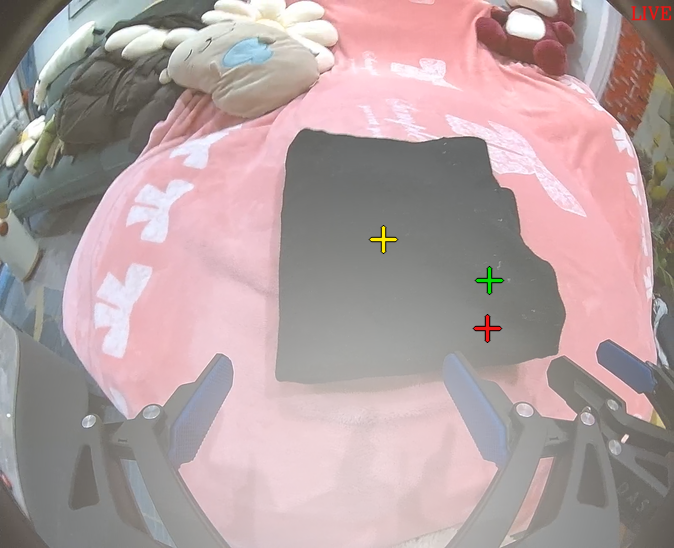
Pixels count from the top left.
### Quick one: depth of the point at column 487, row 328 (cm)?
14.9

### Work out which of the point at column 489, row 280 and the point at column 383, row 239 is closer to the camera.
point at column 489, row 280

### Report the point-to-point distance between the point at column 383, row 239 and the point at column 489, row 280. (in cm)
7.7

